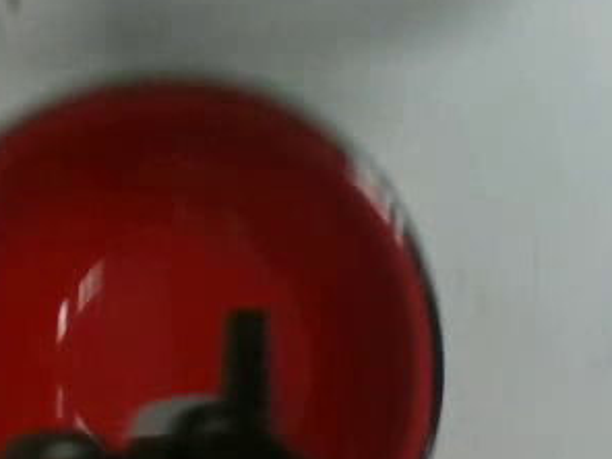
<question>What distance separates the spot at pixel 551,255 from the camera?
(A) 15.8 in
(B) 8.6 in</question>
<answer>(A)</answer>
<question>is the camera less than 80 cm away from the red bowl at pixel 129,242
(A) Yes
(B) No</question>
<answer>(A)</answer>
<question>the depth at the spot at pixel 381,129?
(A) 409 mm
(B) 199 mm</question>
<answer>(A)</answer>
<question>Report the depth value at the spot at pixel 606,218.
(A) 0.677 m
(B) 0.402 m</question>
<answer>(B)</answer>
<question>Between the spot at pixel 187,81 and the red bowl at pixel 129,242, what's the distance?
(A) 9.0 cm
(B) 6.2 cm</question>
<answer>(B)</answer>
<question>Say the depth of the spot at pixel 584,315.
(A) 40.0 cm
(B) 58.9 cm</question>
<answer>(A)</answer>
